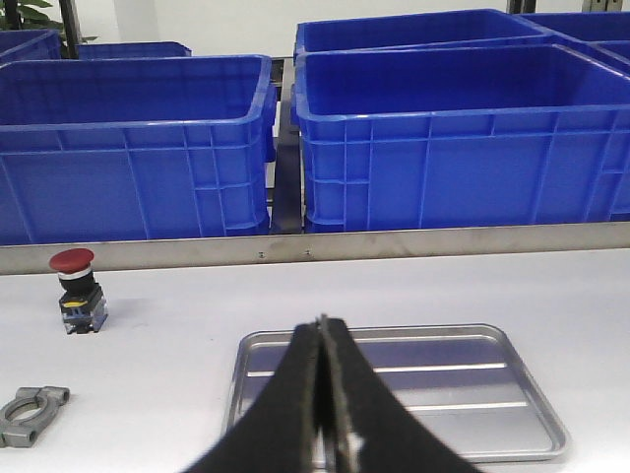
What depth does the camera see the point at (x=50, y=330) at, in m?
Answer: 0.476 m, roughly.
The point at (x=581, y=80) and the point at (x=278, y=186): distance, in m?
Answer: roughly 0.453 m
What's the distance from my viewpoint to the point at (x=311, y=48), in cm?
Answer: Close to 104.7 cm.
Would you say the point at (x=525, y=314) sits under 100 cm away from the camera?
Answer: yes
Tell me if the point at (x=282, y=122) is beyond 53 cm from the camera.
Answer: yes
